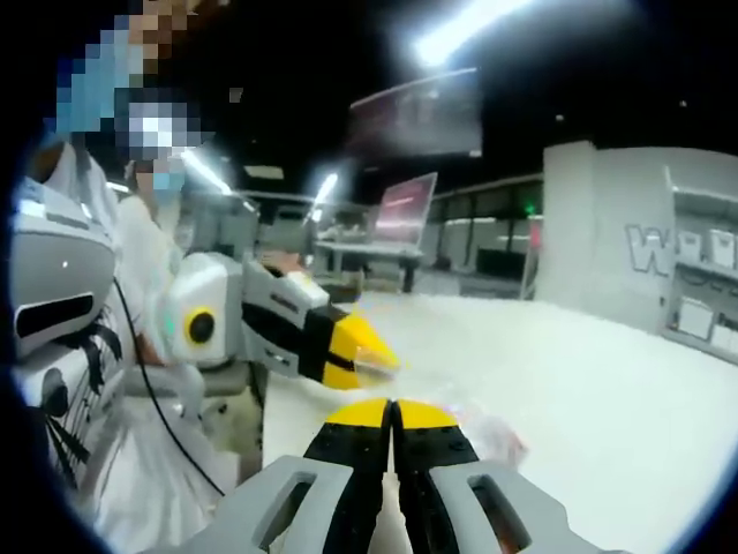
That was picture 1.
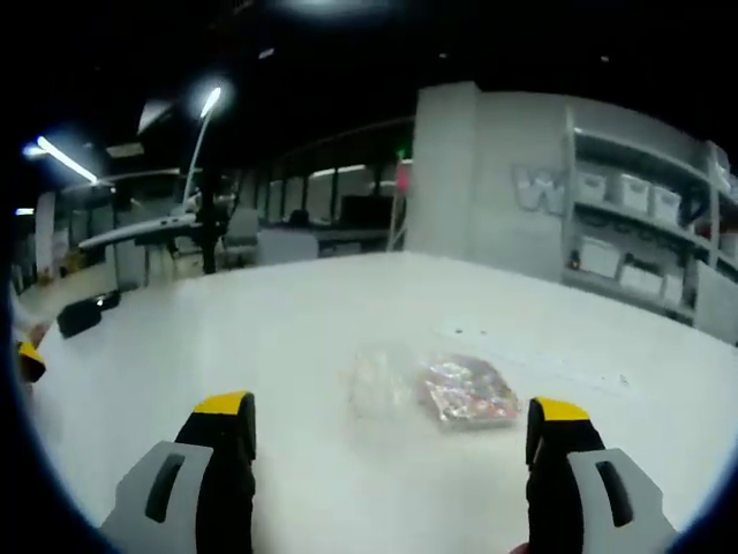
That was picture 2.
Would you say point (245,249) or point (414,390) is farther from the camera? Comparing point (245,249) with point (414,390), the object at greater depth is point (245,249).
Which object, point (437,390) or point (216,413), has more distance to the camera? Between point (437,390) and point (216,413), the more distant from the lens is point (437,390).
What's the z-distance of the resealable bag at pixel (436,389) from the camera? From where the picture was taken, the resealable bag at pixel (436,389) is about 16.9 centimeters away.
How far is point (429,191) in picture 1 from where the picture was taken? The camera depth at point (429,191) in picture 1 is 67.7 centimeters.
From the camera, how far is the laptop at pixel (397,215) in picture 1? The picture puts the laptop at pixel (397,215) in picture 1 at a depth of 82.2 centimeters.
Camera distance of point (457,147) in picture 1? The camera sees point (457,147) in picture 1 at a depth of 59.2 centimeters.
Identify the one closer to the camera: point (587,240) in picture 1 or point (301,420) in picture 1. The nearer to the camera, of point (587,240) in picture 1 and point (301,420) in picture 1, is point (301,420) in picture 1.
